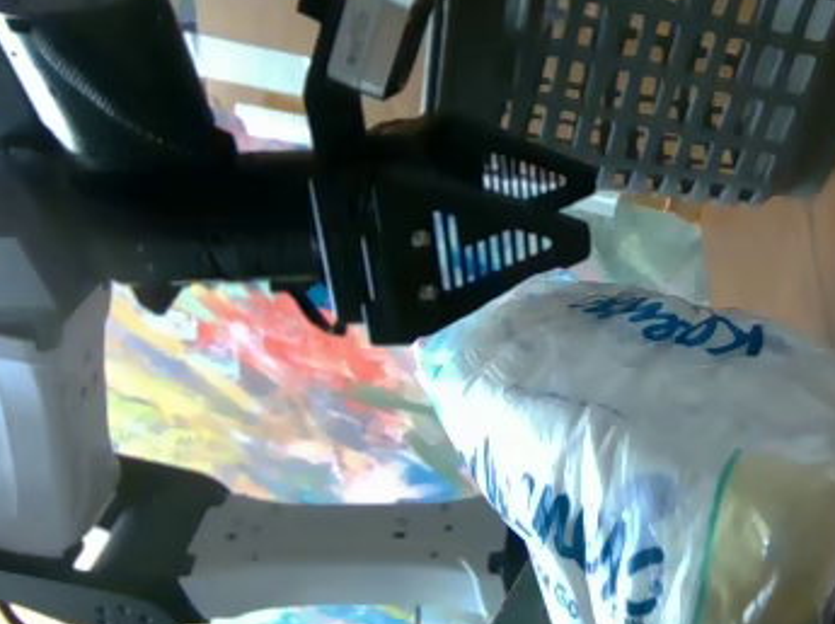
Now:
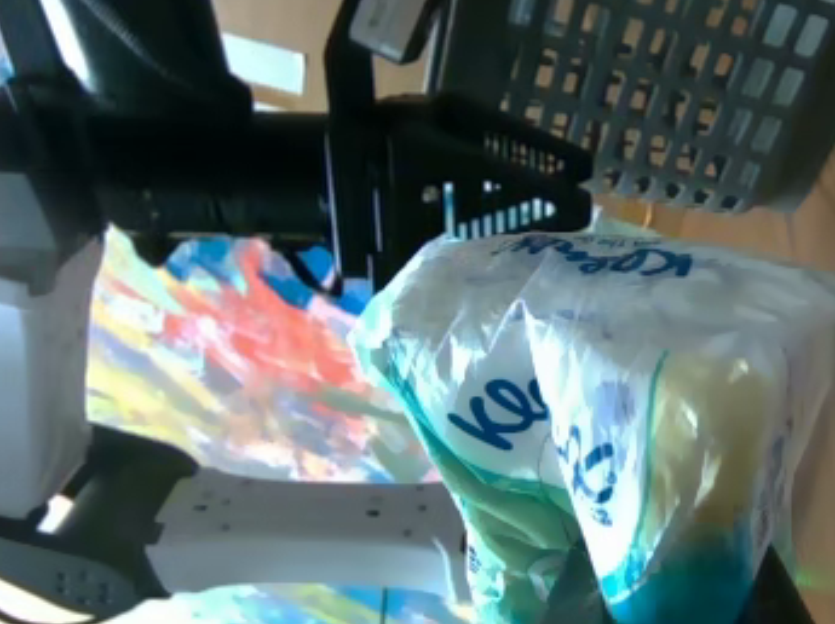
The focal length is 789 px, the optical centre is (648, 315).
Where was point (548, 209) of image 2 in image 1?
[545, 243]
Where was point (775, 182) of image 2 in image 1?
[792, 171]
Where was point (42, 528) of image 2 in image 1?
[78, 565]
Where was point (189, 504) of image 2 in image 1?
[220, 533]
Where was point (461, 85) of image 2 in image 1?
[457, 104]
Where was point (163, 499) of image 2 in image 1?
[194, 529]
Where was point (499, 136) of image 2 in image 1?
[500, 157]
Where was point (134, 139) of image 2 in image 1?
[123, 192]
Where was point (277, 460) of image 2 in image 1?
[317, 457]
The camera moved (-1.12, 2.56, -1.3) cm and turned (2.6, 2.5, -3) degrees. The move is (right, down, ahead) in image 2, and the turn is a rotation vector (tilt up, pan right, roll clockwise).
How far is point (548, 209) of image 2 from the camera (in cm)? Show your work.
In image 1: (545, 243)
Lens distortion: small
With the camera's turn undone = (545, 243) rotated by (-2.6, -2.5, 3) degrees = (513, 272)
Disparity in y = 272 - 209 = 63 px
Pixels from centre = 272 - 315 = -43 px
Depth = (focal length * move down - pixels from centre * move ahead) / disparity = (789 * 2.56 - (-43) * (-1.3)) / 63 = (2019.84 - 55.9) / 63 = 1963.94 / 63 = 31.2 cm
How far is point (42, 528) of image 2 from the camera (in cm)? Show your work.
In image 1: (78, 565)
Lens distortion: too large to triangulate
Depth: about 44.7 cm
